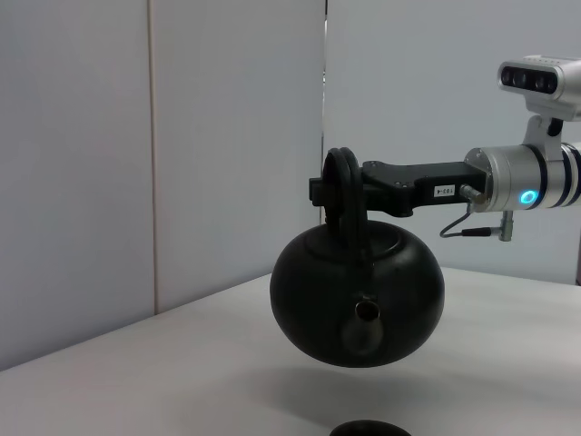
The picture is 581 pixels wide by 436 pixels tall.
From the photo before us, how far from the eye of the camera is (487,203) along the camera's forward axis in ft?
1.402

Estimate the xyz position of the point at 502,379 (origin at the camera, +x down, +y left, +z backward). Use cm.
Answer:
(13.5, -18.4, -47.2)

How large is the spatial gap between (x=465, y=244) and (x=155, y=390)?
573 mm

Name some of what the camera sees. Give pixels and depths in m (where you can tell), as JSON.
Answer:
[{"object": "table", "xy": [164, 372], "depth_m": 0.479}, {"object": "teacup", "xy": [368, 427]}]

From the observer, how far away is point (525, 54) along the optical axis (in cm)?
77.9

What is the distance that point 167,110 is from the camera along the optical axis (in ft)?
2.036

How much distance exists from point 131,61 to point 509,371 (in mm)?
468

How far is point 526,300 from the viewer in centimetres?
70.5

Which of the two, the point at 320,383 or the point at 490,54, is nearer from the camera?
the point at 320,383

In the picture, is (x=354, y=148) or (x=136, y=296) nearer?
(x=136, y=296)

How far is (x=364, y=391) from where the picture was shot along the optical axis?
44.7 centimetres

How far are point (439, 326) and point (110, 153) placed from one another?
0.390 meters

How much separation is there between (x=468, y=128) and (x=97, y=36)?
0.544m

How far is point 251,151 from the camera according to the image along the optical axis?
2.519 feet

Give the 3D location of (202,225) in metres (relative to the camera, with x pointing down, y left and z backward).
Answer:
(0.007, 0.102, -0.693)

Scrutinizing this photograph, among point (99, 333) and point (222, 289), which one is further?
point (222, 289)

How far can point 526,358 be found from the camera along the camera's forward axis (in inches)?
20.39

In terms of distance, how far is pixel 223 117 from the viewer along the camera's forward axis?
70.9cm
